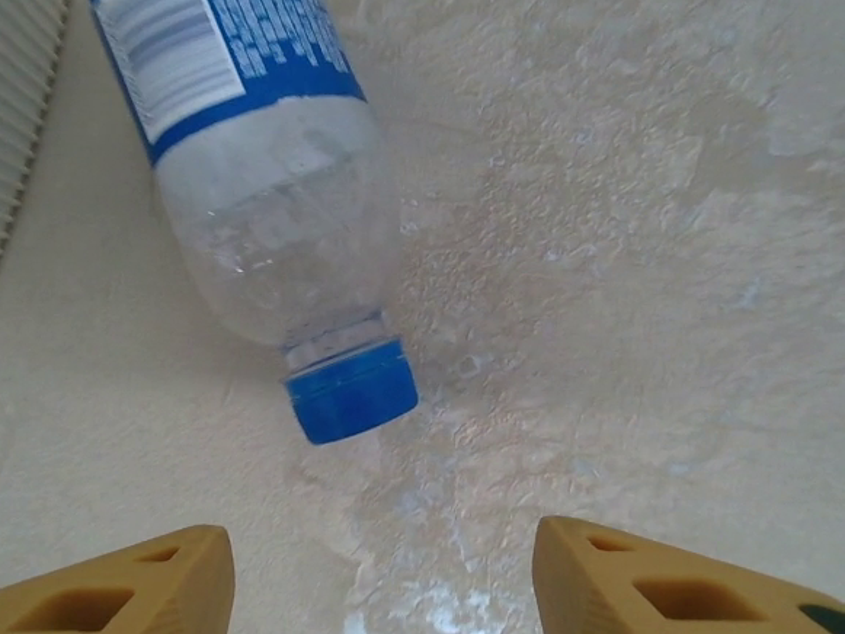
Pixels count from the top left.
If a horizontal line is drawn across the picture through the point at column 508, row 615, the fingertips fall above it.
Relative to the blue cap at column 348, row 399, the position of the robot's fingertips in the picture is lower.
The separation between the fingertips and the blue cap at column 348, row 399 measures 4 centimetres.
